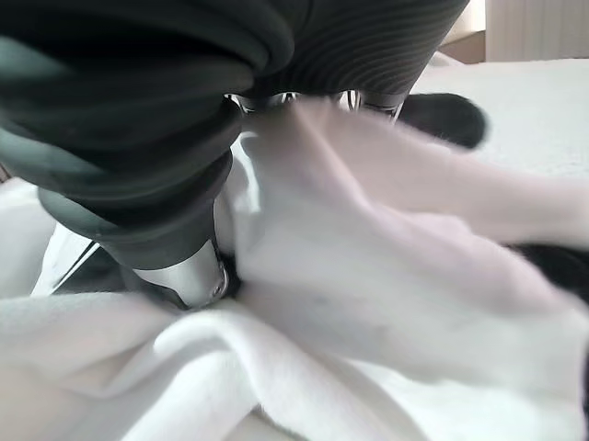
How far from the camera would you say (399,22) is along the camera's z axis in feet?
0.217

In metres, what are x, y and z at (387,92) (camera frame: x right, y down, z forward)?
(0.035, -0.046, 0.096)

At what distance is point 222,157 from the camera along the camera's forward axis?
0.072 meters

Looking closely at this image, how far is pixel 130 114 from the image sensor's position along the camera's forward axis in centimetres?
4.7

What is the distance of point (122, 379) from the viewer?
0.235ft

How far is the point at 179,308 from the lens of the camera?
3.25 inches

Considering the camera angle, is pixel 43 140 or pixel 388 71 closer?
pixel 43 140

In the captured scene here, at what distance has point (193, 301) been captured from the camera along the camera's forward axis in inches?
3.22

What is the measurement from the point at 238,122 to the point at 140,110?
0.026 m

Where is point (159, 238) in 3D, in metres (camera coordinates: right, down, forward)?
(-0.027, 0.001, 0.065)

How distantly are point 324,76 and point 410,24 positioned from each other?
26mm

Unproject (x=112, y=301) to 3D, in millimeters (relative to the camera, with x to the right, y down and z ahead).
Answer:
(-45, 19, 79)

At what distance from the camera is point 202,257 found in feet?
0.240

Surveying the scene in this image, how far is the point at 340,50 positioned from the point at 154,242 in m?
0.067

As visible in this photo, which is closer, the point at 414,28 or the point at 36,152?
the point at 36,152

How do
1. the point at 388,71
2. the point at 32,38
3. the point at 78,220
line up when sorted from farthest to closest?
the point at 388,71 → the point at 78,220 → the point at 32,38

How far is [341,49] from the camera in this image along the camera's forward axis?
7.6 cm

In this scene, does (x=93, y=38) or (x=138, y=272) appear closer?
(x=93, y=38)

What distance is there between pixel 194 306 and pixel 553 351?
0.109 metres

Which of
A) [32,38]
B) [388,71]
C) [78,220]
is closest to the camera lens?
[32,38]

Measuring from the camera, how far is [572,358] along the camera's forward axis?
0.087 m
